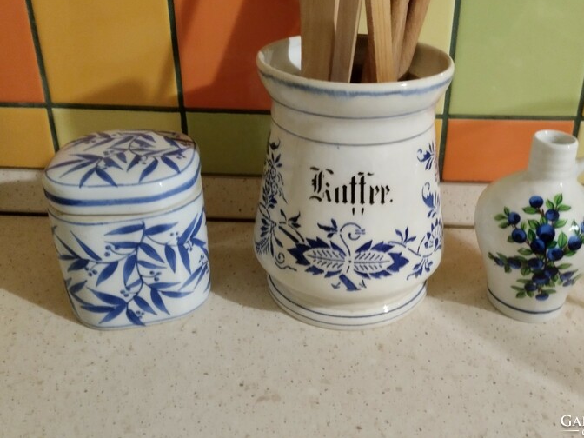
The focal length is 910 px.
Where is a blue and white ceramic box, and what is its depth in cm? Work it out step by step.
Position in the image: (129, 226)
Edges: (116, 130), (144, 325)
Apparent span = sqrt((144 - 116)**2 + (325 - 130)**2) = 197 px
Actual span ~ 12.4 cm
Distance = focal length * actual span / apparent span = 910 * 12.4 / 197 = 57.3 cm
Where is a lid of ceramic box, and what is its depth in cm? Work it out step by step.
Position in the image: (122, 172)
Edges: (43, 182), (198, 163)
Apparent span = sqrt((198 - 43)**2 + (182 - 163)**2) = 156 px
Actual span ~ 9.7 cm
Distance = focal length * actual span / apparent span = 910 * 9.7 / 156 = 56.6 cm
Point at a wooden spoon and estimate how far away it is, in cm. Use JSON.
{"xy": [377, 10], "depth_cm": 52.2}
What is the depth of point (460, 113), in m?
0.677
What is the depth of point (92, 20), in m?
0.647
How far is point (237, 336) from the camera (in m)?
0.594
